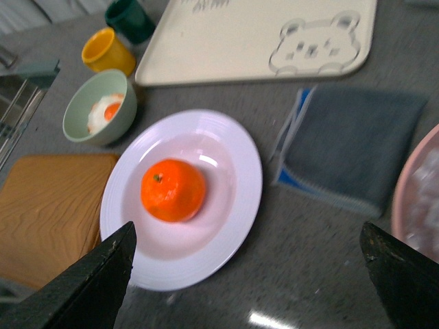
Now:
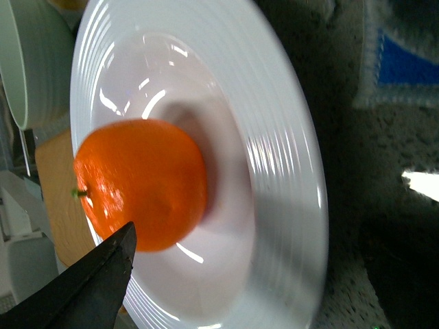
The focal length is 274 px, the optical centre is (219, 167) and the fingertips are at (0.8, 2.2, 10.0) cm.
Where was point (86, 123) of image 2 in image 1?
[139, 154]
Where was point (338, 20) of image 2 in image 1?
[271, 162]
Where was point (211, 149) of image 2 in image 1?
[209, 188]
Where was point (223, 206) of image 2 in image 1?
[206, 213]
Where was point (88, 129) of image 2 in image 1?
[139, 158]
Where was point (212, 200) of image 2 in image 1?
[201, 210]
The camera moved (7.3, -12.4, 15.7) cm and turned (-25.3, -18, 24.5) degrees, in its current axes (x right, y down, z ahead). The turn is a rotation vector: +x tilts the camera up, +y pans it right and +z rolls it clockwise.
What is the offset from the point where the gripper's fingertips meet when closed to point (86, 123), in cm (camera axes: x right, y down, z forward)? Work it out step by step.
Match in image 1: (139, 154)
Lens distortion: small
Without the rotation = (139, 154) rotated by (25.3, 18, -24.5) degrees = (197, 48)
Disparity in x = 197 - 86 = 111 px
Pixels from centre = 197 - 219 = -22 px
Depth = (focal length × move right - pixels from centre × move ahead) / disparity = (274 × 7.3 - (-22) × 15.7) / 111 = (2000.2 - (-345.4)) / 111 = 2345.6 / 111 = 21.1 cm
Right of the camera ≈ -10.4 cm
Down from the camera ≈ -3.4 cm
Offset = (right, down, depth) - fingertips = (-10.4, -3.4, 21.1) - (0.8, 2.2, 10.0) = (-11.2, -5.6, 11.1) cm
Would the fingertips close on that exact spot? no
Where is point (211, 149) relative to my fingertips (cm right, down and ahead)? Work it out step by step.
Match in image 1: (209, 188)
Lens distortion: small
Without the rotation = (209, 188) rotated by (25.3, 18, -24.5) degrees = (281, 46)
Disparity in y = 46 - 149 = -103 px
Pixels from centre = 46 - 167 = -121 px
Depth = (focal length × move down - pixels from centre × move ahead) / disparity = (274 × (-12.4) - (-121) × 15.7) / (-103) = (-3397.6 - (-1899.7)) / (-103) = -1497.9 / (-103) = 14.5 cm
Right of the camera = (x - centre x) × depth / focal length = (211 - 219) × 14.5 / 274 = -0.4 cm
Down from the camera = (y - centre y) × depth / focal length = (149 - 167) × 14.5 / 274 = -1.0 cm
Offset = (right, down, depth) - fingertips = (-0.4, -1.0, 14.5) - (0.8, 2.2, 10.0) = (-1.2, -3.2, 4.5) cm
Would the fingertips close on that exact spot? no
